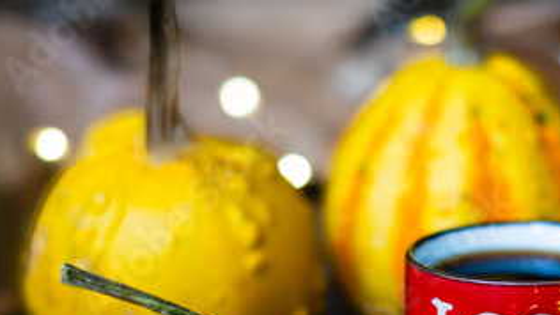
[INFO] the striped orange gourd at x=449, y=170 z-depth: 50 centimetres
